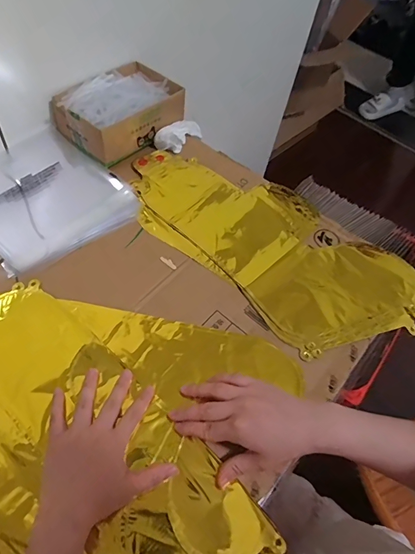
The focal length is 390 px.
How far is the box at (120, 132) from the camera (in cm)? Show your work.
Opposite edges: (67, 140), (179, 84)
Actual size ≈ 20.6 cm
Size in the image = √((179 - 67)² + (140 - 84)²) = 125 px
Depth = focal length × actual size / size in the image = 390 × 20.6 / 125 = 64.3 cm
